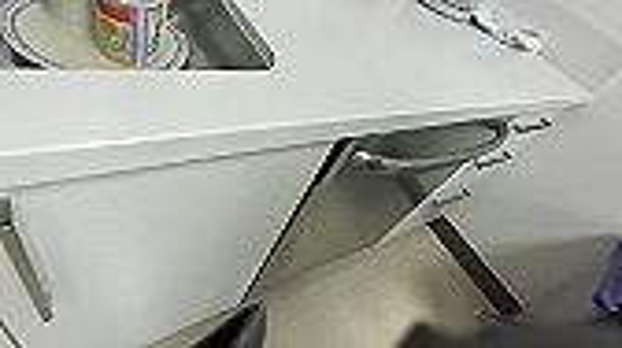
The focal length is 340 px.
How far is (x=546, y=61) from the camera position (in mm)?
1225

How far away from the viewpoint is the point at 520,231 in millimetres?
1405

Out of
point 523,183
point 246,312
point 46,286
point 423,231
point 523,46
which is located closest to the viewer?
point 246,312

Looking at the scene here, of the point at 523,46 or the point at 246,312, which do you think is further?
the point at 523,46

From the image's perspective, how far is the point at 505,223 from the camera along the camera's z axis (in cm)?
144.8

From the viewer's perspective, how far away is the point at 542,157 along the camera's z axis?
1297 millimetres

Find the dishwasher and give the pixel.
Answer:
[372,198]

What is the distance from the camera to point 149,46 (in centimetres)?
54.9

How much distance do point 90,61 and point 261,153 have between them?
12.51 inches

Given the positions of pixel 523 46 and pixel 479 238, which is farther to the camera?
pixel 479 238

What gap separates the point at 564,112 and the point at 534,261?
1.974ft

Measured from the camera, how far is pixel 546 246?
4.402 feet

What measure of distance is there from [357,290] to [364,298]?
0.040 m

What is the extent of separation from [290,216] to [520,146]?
1050 millimetres

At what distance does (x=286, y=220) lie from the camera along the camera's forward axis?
723 millimetres

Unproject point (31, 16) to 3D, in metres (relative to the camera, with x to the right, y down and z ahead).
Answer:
(-0.431, -0.243, 0.519)

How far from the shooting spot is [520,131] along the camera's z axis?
1029 mm

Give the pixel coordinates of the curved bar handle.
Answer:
(427, 164)

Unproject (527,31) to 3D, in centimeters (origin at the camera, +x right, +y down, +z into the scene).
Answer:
(77.5, -51.2, 120.6)
